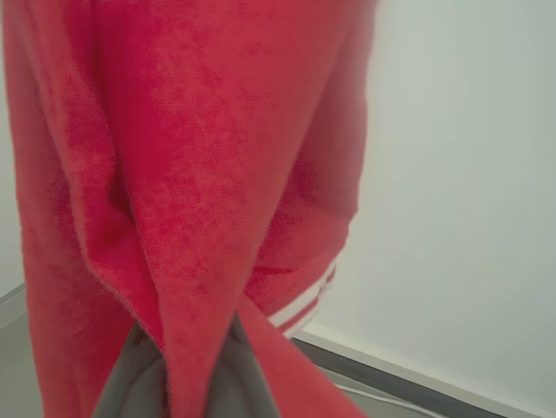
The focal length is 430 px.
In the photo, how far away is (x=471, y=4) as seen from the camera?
48.7 centimetres

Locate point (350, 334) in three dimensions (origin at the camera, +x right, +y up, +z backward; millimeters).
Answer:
(115, -204, -723)

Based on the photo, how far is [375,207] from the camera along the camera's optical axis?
0.616 meters

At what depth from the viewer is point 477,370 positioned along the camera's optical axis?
25.76 inches

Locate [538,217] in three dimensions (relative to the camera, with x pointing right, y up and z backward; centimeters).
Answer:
(28.4, -1.1, -54.2)

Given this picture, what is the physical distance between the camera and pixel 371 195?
2.008 feet

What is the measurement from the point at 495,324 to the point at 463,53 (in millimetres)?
343

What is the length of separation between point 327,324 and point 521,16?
478 millimetres

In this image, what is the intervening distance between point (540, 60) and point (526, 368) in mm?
388

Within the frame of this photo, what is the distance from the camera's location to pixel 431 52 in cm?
51.9

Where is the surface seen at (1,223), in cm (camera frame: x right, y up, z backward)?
(-51.5, -2.3, -70.9)

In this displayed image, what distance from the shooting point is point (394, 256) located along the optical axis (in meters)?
0.635

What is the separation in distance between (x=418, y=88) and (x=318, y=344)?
43.6 centimetres

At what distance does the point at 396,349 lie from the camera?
2.288ft

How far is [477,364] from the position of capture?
649 mm

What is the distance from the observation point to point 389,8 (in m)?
0.514
